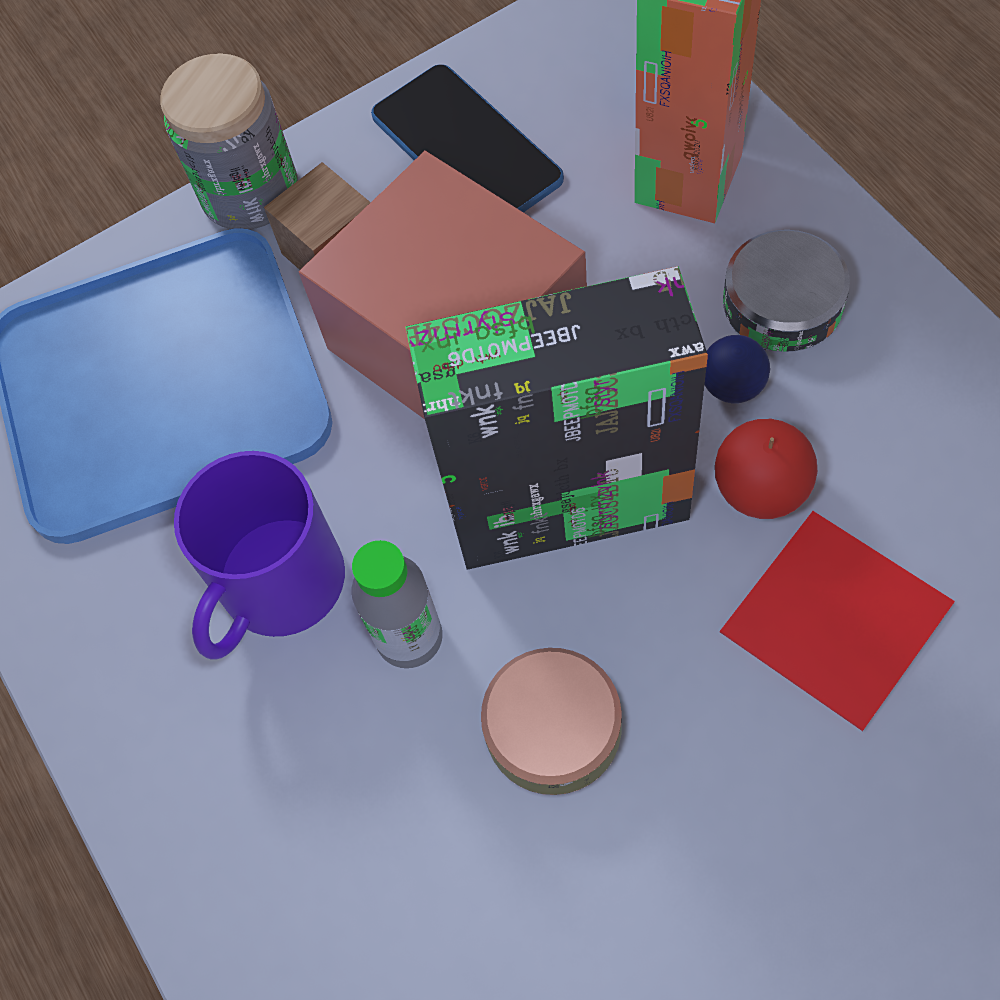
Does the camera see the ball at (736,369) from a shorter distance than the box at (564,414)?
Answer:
No.
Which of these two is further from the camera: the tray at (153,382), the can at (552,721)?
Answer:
The tray.
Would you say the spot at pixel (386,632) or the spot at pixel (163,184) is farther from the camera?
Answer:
The spot at pixel (163,184).
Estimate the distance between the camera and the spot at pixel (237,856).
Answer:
80.0 cm.
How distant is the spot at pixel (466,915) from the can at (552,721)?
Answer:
12.4 cm.
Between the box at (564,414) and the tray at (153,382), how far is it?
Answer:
37.7 cm.
